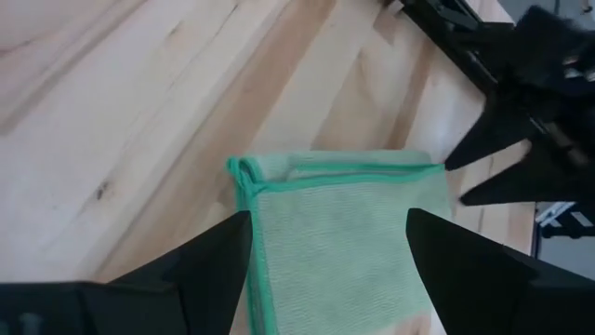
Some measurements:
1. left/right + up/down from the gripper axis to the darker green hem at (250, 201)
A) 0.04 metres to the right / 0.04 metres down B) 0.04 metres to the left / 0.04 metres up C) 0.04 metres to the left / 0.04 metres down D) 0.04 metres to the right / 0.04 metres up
C)
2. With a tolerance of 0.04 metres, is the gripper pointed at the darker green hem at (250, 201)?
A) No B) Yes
A)
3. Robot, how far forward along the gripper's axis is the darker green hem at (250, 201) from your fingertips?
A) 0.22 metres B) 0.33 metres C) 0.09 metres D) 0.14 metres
C)
